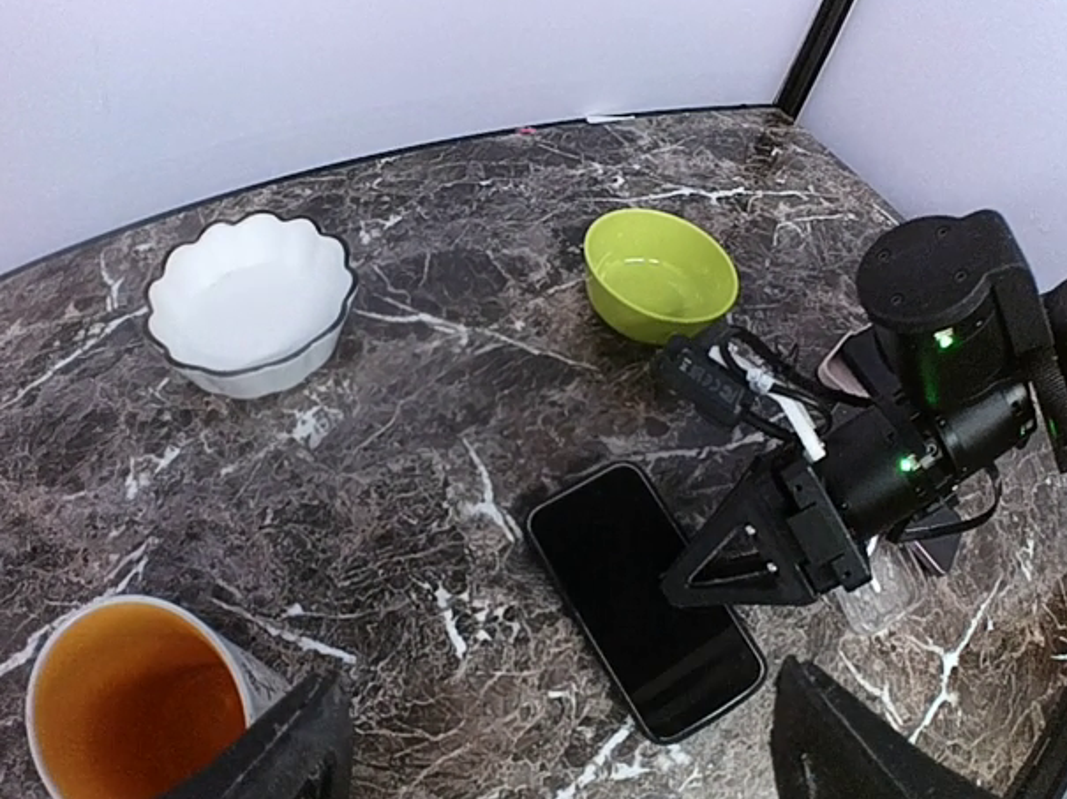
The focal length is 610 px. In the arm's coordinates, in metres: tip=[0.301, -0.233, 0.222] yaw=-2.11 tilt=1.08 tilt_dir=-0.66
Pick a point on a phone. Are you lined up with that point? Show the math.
Phone: pixel (683, 665)
Going straight down, the gripper lands at: (469, 752)
Offset right in the picture ≈ 0.111 m
Offset up in the picture ≈ 0.045 m
Picture right, in the arm's axes = (cos(yaw), sin(yaw)) = (cos(-2.11), sin(-2.11)) = (-0.513, -0.858)
Picture up, in the arm's axes = (-sin(yaw), cos(yaw)) = (0.858, -0.513)
Move = offset right · picture right + offset up · picture up = 0.111 · (-0.513, -0.858) + 0.045 · (0.858, -0.513) = (-0.018, -0.118) m
Goal = tip + move = (0.301, -0.233) + (-0.018, -0.118) = (0.283, -0.351) m
Distance to move = √((-0.018)² + (-0.118)²) = 0.119 m
Lined up (within 0.02 m)? 0.119 ≥ 0.02, so no
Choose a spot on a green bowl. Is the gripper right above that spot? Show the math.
Green bowl: pixel (660, 281)
Going straight down, the gripper lands at: (469, 752)
Offset right in the picture ≈ 0.122 m
Offset up in the picture ≈ 0.324 m
Picture right, in the arm's axes = (cos(yaw), sin(yaw)) = (cos(-2.11), sin(-2.11)) = (-0.513, -0.858)
Picture up, in the arm's axes = (-sin(yaw), cos(yaw)) = (0.858, -0.513)
Move = offset right · picture right + offset up · picture up = 0.122 · (-0.513, -0.858) + 0.324 · (0.858, -0.513) = (0.215, -0.271) m
Goal = tip + move = (0.301, -0.233) + (0.215, -0.271) = (0.516, -0.504) m
Distance to move = √(0.215² + (-0.271)²) = 0.346 m
Lined up (within 0.02 m)? 0.346 ≥ 0.02, so no
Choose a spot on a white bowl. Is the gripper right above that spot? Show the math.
White bowl: pixel (249, 302)
Going straight down, the gripper lands at: (469, 752)
Offset right in the picture ≈ -0.169 m
Offset up in the picture ≈ 0.260 m
Picture right, in the arm's axes = (cos(yaw), sin(yaw)) = (cos(-2.11), sin(-2.11)) = (-0.513, -0.858)
Picture up, in the arm's axes = (-sin(yaw), cos(yaw)) = (0.858, -0.513)
Move = offset right · picture right + offset up · picture up = -0.169 · (-0.513, -0.858) + 0.260 · (0.858, -0.513) = (0.310, 0.012) m
Goal = tip + move = (0.301, -0.233) + (0.310, 0.012) = (0.611, -0.221) m
Distance to move = √(0.310² + 0.012²) = 0.310 m
Lined up (within 0.02 m)? 0.310 ≥ 0.02, so no
